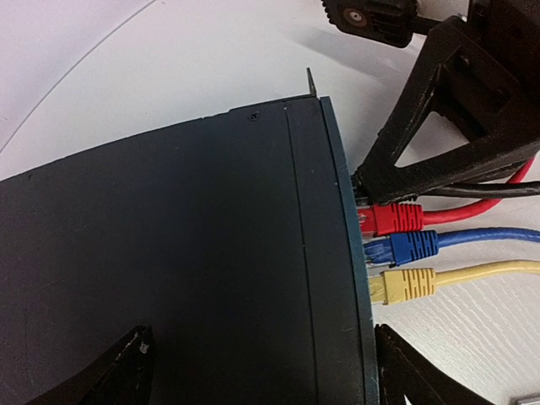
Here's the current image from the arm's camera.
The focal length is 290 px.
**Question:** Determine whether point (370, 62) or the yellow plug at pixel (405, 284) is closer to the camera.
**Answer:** the yellow plug at pixel (405, 284)

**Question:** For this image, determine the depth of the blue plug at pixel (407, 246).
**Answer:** approx. 0.104 m

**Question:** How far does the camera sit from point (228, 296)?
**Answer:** approx. 0.097 m

